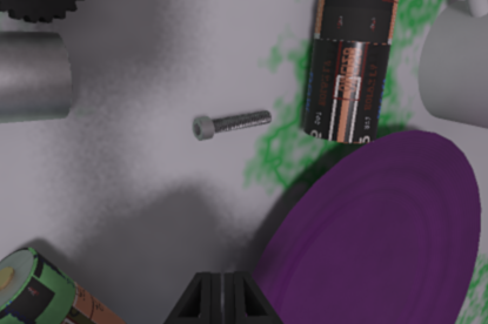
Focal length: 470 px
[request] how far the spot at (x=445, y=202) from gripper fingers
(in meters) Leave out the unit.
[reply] 0.227
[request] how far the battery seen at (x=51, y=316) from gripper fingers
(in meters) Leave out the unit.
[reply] 0.069
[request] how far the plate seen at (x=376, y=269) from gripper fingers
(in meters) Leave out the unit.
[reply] 0.199
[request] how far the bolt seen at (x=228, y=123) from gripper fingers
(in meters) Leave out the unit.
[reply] 0.091
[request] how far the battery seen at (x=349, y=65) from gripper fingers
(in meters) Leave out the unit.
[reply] 0.117
